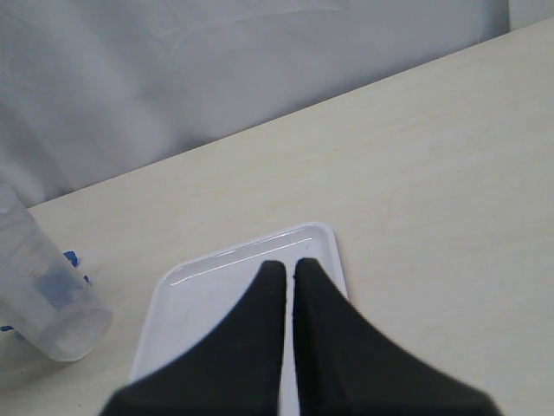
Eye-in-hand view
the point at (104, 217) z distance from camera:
654 mm
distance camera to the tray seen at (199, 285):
440 mm
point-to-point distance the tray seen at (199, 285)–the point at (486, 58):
506 mm
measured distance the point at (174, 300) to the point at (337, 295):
372 mm
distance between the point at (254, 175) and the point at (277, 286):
489 mm
